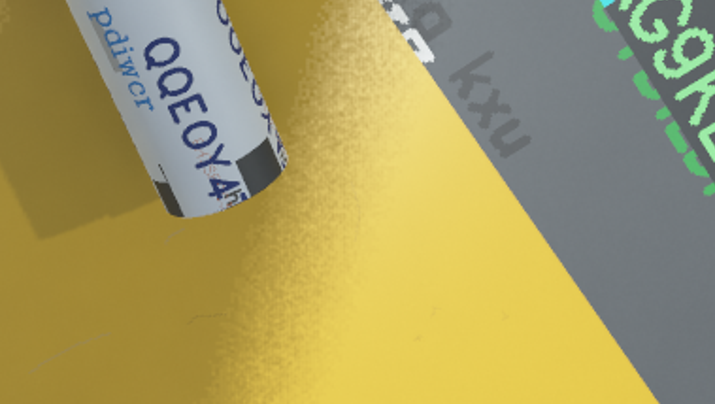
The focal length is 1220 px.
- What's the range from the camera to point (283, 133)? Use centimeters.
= 20.0
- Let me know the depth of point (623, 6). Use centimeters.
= 19.5
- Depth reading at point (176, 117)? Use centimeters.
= 17.5
